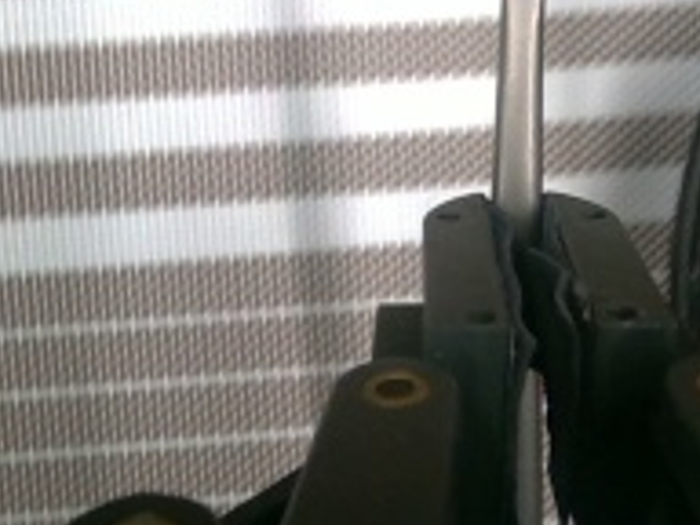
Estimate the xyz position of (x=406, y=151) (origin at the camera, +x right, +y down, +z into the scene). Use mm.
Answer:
(12, -23, 164)

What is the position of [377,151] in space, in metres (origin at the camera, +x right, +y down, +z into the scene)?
(0.006, -0.023, 0.164)

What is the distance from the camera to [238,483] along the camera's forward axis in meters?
0.174

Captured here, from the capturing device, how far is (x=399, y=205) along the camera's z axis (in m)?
0.166

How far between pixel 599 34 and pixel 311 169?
67mm

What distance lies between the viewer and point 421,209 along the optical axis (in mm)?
166

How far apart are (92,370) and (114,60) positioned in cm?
6.4

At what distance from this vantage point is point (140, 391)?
172 millimetres

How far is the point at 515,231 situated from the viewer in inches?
3.63

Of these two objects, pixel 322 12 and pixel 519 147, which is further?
pixel 322 12

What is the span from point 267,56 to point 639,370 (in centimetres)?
11.3

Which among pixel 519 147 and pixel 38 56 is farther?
pixel 38 56

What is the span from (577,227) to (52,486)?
0.437 feet

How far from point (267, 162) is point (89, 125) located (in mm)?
36

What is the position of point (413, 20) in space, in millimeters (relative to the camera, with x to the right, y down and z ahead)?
(13, -50, 161)

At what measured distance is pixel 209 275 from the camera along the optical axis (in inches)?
6.64

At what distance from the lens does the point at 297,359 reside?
17.0 centimetres

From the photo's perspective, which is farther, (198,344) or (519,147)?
(198,344)

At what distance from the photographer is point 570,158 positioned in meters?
0.164

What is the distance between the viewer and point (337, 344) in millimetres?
170
